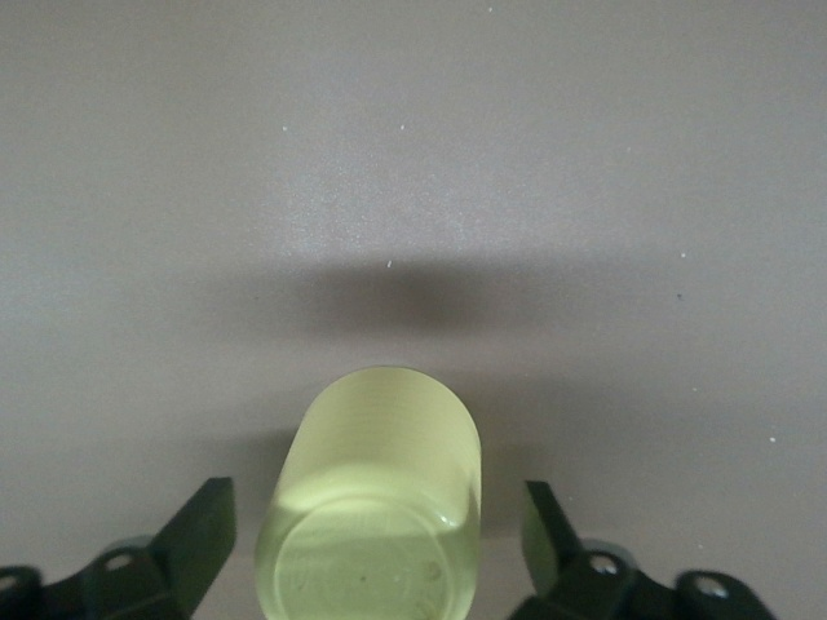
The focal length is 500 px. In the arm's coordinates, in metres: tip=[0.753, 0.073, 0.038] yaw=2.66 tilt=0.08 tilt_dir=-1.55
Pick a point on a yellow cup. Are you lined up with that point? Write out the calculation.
Yellow cup: at (368, 536)
Spot straight below the gripper: (383, 493)
Gap right in the picture ≈ 0.001 m
Gap up in the picture ≈ 0.007 m, after correcting for the viewing angle (in raw pixels, the point is below the landing spot)
Picture right, in the arm's axes = (cos(yaw), sin(yaw)) = (cos(2.66), sin(2.66)) = (-0.886, 0.463)
Picture up, in the arm's axes = (-sin(yaw), cos(yaw)) = (-0.463, -0.886)
Move = gap right * picture right + gap up * picture up = 0.001 * (-0.886, 0.463) + 0.007 * (-0.463, -0.886) = (-0.004, -0.006) m
New position = tip + move = (0.753, 0.073) + (-0.004, -0.006) = (0.749, 0.067) m
Distance to move = sqrt((-0.004)^2 + (-0.006)^2) = 0.007 m
Lined up (within 0.02 m)? 0.007 < 0.02, so yes
